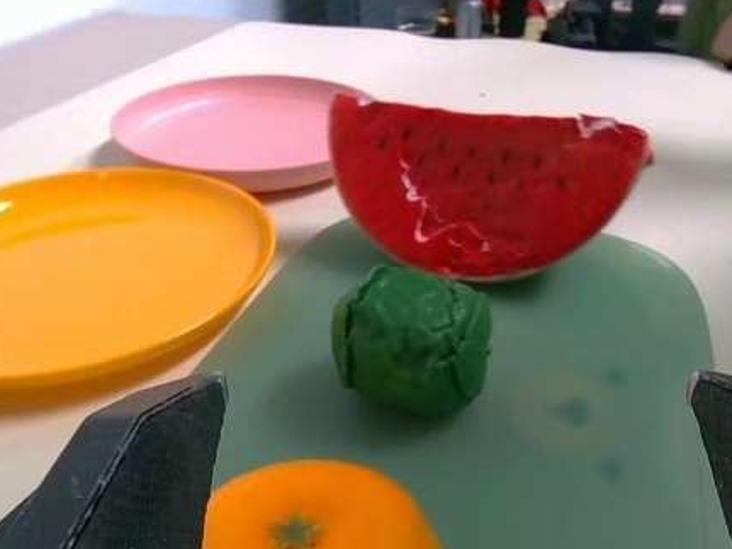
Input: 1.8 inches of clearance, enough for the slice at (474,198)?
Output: No.
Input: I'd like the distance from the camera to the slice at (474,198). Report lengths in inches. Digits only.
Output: 12.5
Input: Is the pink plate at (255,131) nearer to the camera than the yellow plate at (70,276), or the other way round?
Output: yellow plate
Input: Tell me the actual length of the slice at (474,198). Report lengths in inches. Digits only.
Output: 5.3
